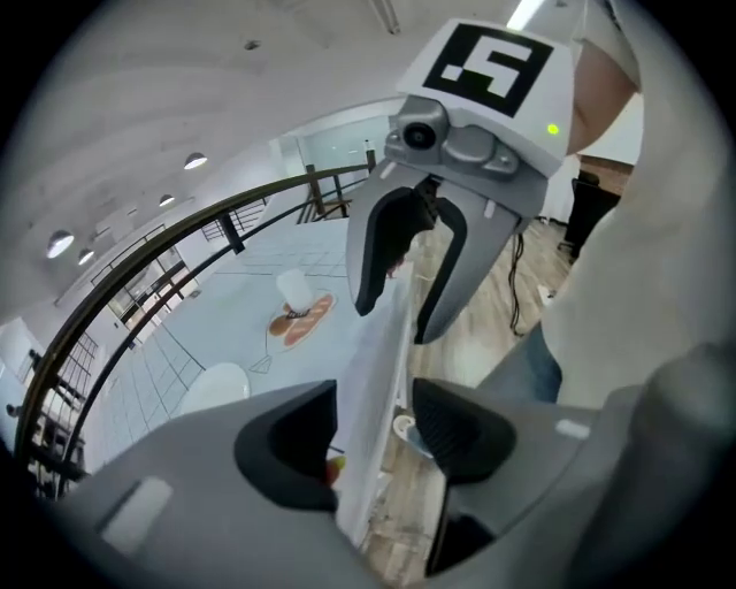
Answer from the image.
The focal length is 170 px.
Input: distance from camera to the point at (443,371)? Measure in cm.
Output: 87.7 cm
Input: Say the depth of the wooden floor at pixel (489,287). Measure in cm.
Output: 129.2 cm
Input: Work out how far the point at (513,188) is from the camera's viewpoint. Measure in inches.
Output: 3.3 in
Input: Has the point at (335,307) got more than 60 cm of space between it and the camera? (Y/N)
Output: N
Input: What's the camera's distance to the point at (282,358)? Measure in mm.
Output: 237 mm
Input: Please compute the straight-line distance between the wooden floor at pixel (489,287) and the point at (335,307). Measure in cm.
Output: 143.4 cm
